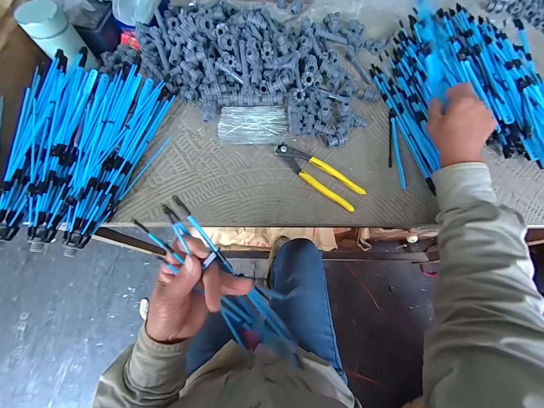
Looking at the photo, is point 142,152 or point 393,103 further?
point 393,103

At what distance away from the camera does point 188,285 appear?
23.2 centimetres

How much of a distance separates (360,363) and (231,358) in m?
0.775

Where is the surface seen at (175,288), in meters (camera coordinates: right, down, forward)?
(-0.093, 0.082, 0.230)

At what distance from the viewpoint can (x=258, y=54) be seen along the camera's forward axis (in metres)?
0.419

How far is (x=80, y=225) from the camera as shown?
34.6cm

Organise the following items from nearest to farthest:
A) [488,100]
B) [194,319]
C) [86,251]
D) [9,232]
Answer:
[194,319], [9,232], [488,100], [86,251]

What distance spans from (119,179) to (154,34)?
294mm

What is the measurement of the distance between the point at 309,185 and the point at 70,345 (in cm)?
118.1

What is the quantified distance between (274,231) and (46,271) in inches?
39.65

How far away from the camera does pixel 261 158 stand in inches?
16.68

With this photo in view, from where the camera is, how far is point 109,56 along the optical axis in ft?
1.516

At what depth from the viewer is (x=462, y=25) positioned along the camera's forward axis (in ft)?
1.499

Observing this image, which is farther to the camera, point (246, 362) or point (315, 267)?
point (315, 267)

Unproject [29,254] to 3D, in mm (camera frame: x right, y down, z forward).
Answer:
(-1082, 224, 1060)

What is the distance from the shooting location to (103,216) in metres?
0.362

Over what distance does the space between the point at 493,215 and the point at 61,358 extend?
1.399 m

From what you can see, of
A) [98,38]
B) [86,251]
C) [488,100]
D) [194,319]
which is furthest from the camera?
[86,251]

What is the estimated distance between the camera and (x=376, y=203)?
0.398 m

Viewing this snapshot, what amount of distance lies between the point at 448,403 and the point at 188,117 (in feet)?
1.690

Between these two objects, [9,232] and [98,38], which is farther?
[98,38]

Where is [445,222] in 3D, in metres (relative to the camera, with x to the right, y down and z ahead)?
(0.239, 0.025, 0.329)

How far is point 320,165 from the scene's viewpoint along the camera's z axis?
15.87 inches
